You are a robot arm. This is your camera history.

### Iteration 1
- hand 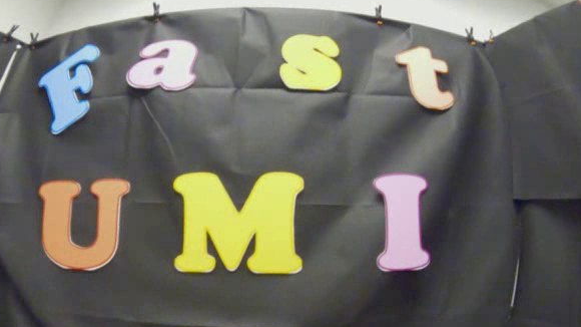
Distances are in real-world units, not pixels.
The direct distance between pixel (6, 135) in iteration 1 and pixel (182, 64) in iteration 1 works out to 75.2 cm.

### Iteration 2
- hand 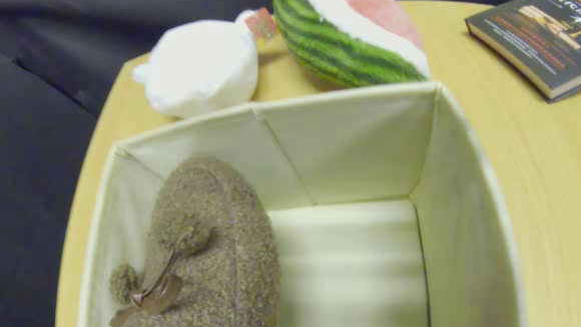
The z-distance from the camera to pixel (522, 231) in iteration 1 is 83.2 cm.
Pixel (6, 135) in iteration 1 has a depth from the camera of 88.2 cm.
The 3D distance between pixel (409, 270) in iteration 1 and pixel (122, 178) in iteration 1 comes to 89.7 cm.
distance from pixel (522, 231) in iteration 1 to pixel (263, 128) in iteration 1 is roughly 89.8 cm
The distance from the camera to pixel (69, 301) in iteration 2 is 32.4 cm.
